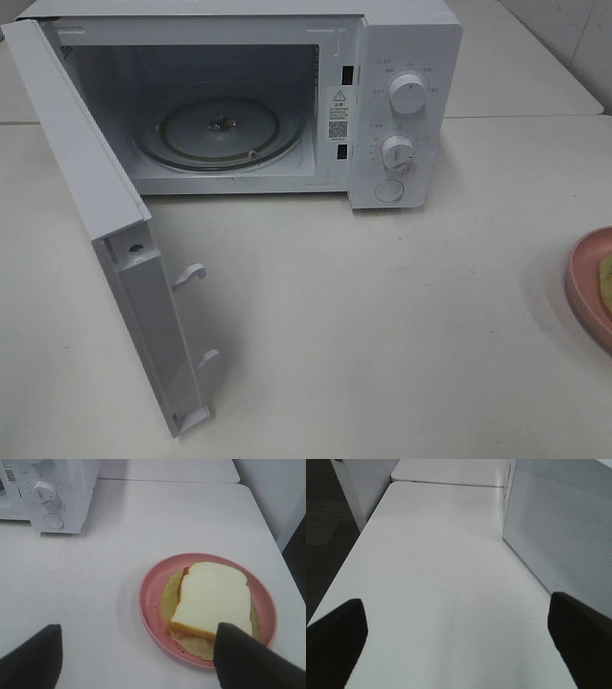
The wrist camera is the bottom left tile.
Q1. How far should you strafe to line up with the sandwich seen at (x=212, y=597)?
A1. Right 11.1 centimetres

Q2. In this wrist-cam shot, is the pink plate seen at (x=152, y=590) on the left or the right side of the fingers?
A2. Right

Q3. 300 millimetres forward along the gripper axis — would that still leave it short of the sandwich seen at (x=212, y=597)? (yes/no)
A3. No

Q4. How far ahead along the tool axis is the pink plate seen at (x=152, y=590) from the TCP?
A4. Approx. 29.8 centimetres

